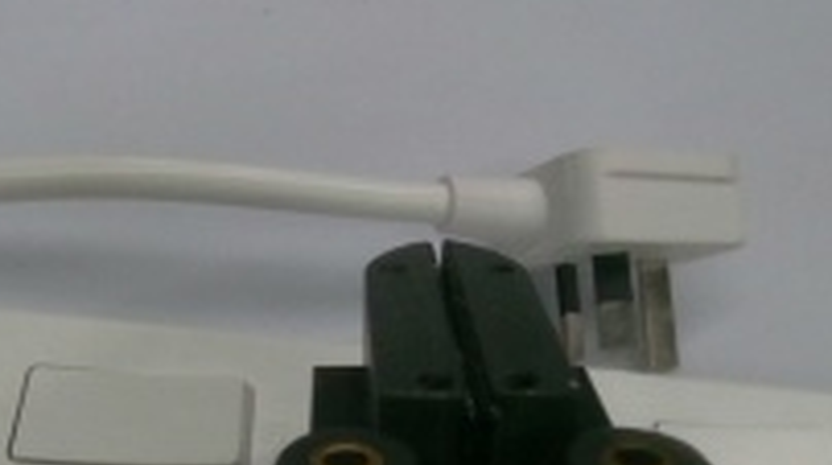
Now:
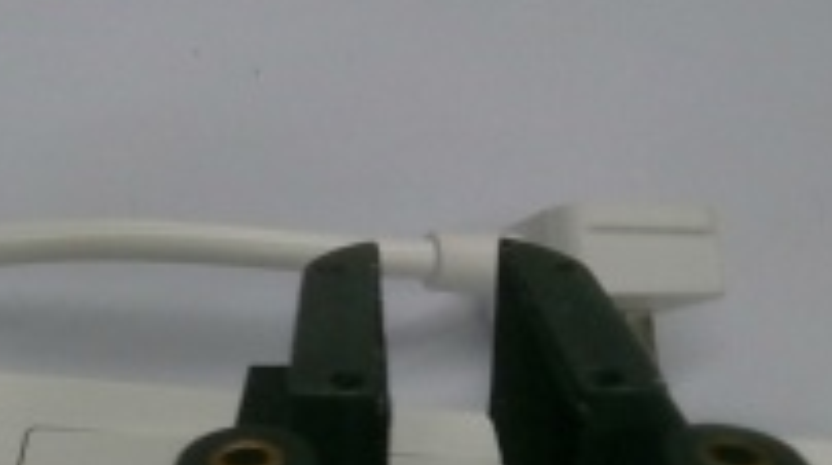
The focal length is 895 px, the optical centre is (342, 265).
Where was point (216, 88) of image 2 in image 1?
[224, 27]
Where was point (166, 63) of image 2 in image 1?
[174, 1]
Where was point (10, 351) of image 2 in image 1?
[13, 291]
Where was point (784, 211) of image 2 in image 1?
[804, 165]
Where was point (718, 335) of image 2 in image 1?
[734, 288]
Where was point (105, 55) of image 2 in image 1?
out of view
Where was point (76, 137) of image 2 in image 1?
[80, 75]
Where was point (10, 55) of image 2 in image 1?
out of view
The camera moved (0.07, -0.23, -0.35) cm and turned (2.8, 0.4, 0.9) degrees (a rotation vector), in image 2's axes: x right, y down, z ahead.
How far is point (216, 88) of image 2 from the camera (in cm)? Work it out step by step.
In image 1: (224, 27)
Lens distortion: small
Corrected for the turn = (224, 27) rotated by (-2.8, -0.4, -0.9) degrees = (216, 75)
Parallax in y = 75 - 88 = -13 px
Pixels from centre = 75 - 265 = -190 px
Depth = (focal length * move down - pixels from centre * move ahead) / parallax = (895 * (-0.23) - (-190) * (-0.35)) / (-13) = (-205.85 - 66.5) / (-13) = -272.35 / (-13) = 21.0 cm
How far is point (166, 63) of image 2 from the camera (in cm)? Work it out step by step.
In image 1: (174, 1)
Lens distortion: small
Corrected for the turn = (174, 1) rotated by (-2.8, -0.4, -0.9) degrees = (166, 50)
Parallax in y = 50 - 63 = -13 px
Pixels from centre = 50 - 265 = -215 px
Depth = (focal length * move down - pixels from centre * move ahead) / parallax = (895 * (-0.23) - (-215) * (-0.35)) / (-13) = (-205.85 - 75.25) / (-13) = -281.1 / (-13) = 21.6 cm
